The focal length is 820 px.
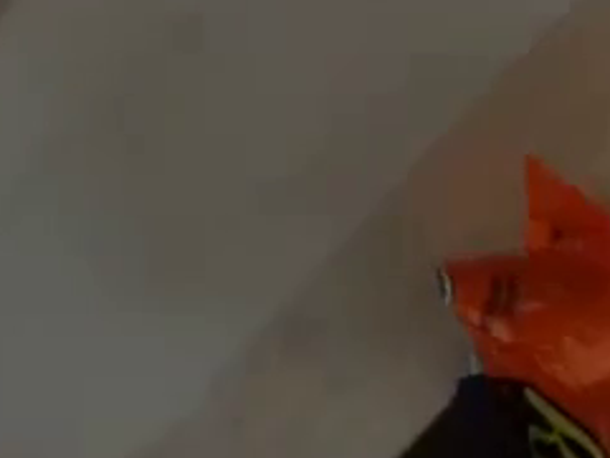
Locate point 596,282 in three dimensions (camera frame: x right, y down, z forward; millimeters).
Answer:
(31, 6, 84)

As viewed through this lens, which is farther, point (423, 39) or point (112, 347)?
point (112, 347)

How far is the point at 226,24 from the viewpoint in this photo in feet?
0.327

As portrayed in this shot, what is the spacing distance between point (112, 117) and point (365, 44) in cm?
3.2

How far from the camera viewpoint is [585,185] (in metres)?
0.097

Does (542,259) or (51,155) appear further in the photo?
(51,155)

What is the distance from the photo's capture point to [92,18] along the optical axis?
0.102m

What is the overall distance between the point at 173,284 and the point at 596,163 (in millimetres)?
56

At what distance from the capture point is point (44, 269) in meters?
0.115

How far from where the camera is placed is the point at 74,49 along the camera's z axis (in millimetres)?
104

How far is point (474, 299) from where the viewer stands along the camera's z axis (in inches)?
3.51

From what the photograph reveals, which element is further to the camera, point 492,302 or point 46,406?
point 46,406

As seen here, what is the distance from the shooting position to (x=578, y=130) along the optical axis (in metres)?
0.095

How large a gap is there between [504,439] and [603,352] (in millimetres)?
14

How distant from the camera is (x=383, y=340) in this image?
0.110m

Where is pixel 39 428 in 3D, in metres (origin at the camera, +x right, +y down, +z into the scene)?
(-0.036, 0.028, 0.124)

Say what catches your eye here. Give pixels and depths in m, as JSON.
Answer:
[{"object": "orange-and-white candy packet", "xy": [596, 352], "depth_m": 0.083}]
